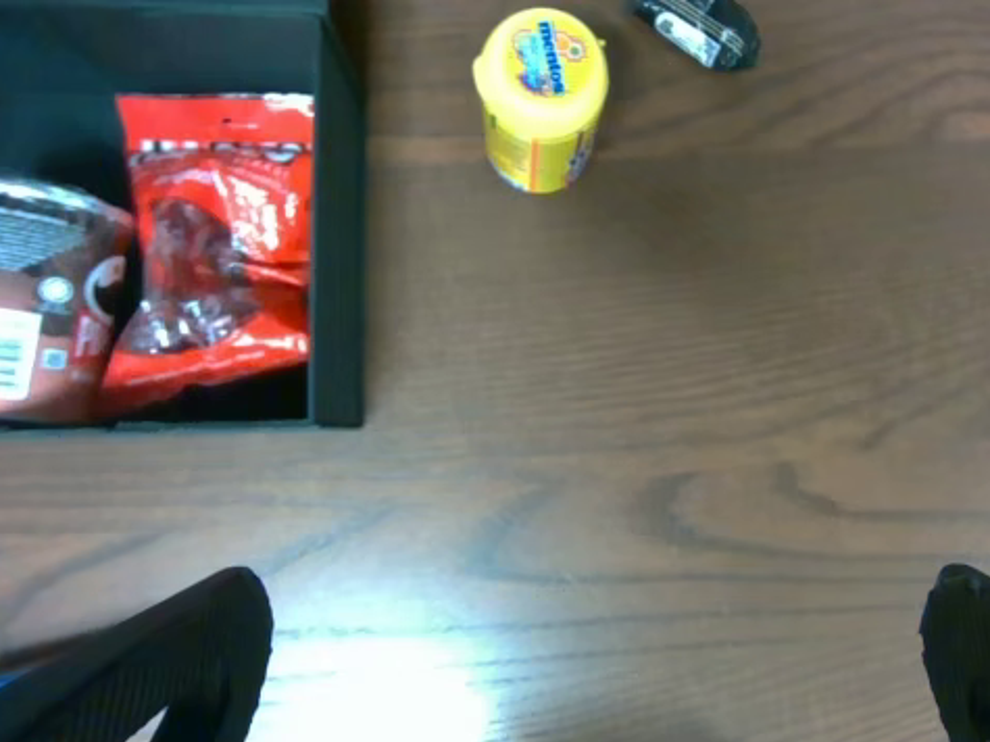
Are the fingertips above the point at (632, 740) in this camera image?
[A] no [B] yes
B
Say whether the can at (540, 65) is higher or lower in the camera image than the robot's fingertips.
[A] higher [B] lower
A
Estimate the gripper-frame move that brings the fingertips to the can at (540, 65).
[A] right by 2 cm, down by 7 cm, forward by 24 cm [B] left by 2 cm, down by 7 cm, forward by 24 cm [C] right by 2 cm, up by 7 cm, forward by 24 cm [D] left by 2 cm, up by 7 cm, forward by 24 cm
D
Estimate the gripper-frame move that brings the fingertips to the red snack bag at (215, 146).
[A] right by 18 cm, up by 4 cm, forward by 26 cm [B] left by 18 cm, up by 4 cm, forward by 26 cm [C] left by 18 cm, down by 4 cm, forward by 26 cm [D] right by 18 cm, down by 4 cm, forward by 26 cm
B
